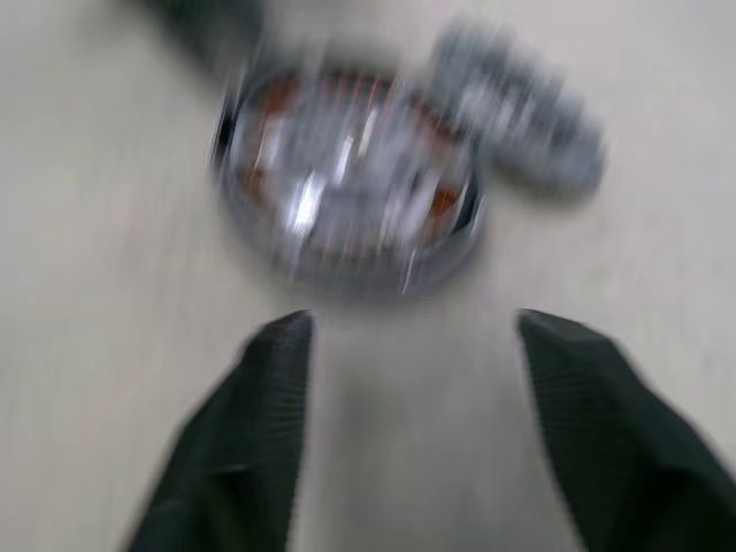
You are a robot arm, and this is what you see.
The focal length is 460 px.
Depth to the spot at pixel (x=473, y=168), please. 16.6cm
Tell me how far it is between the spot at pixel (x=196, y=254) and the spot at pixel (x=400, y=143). 8.0cm
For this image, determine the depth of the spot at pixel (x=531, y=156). 17.5cm
